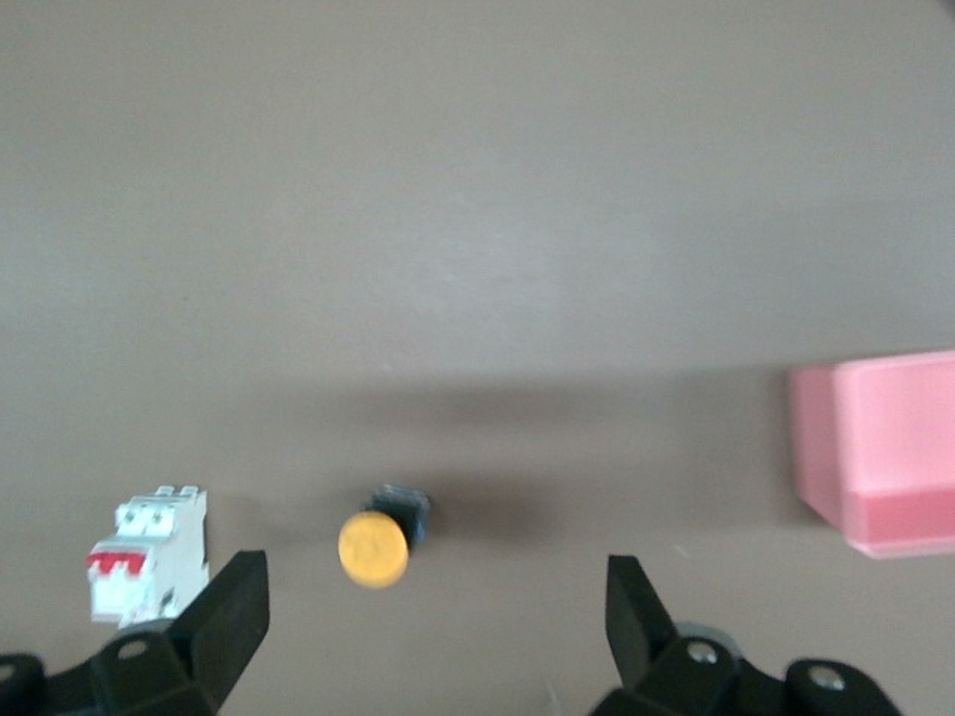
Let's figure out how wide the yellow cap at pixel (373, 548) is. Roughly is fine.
Approximately 4 cm.
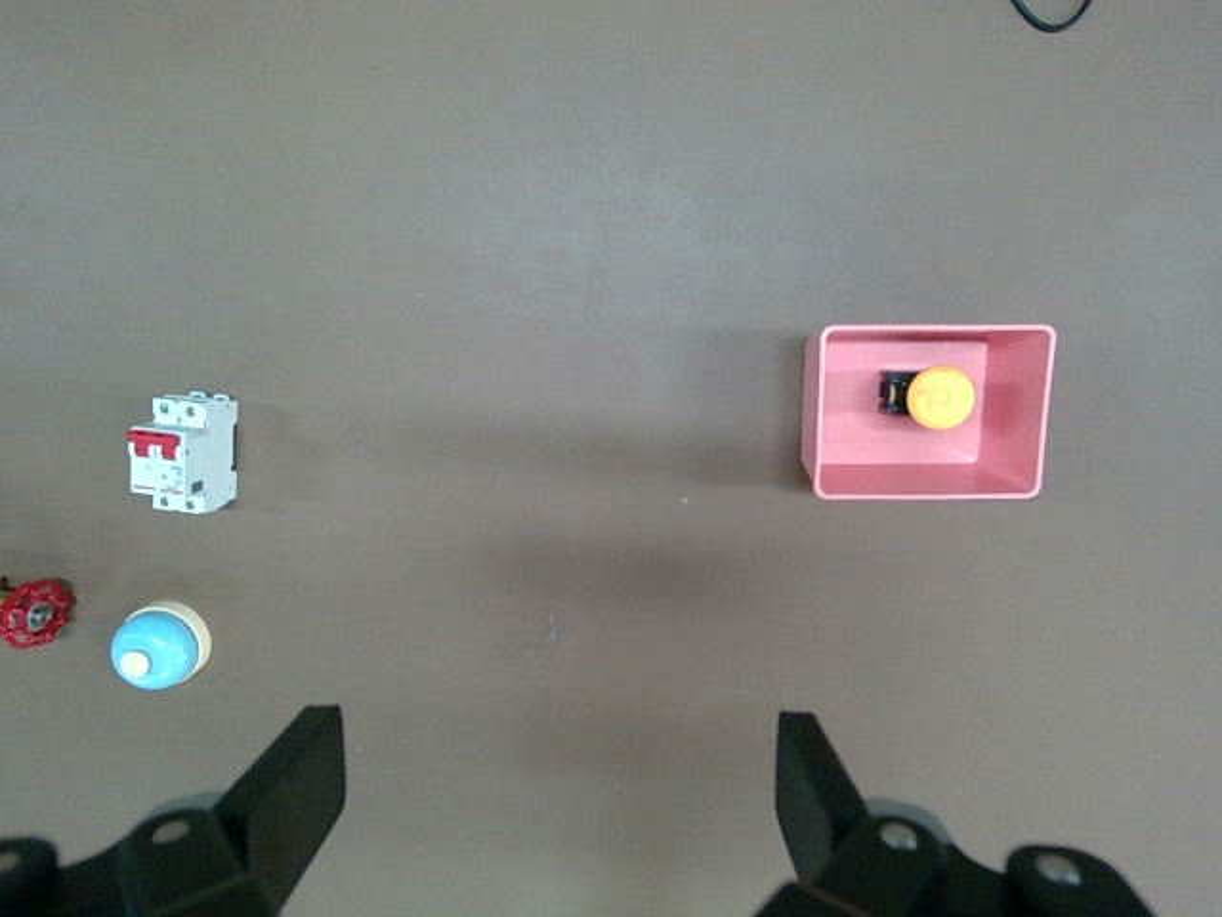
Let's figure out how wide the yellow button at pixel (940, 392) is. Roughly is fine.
Approximately 4 cm.
